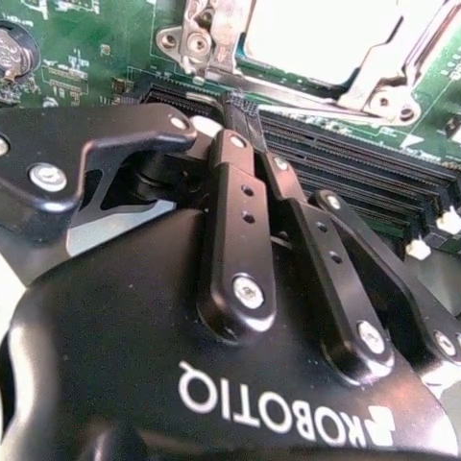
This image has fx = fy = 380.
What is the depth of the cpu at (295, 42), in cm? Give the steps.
Actual span ≈ 4.3 cm
Edges: (244, 42), (379, 42)
Span in the image = 379 - 244 = 135 px
Depth = focal length * actual span / span in the image = 380 * 4.3 / 135 = 12.1 cm
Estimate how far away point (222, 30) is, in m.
0.13
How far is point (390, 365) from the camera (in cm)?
6.6
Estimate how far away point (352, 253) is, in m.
0.10
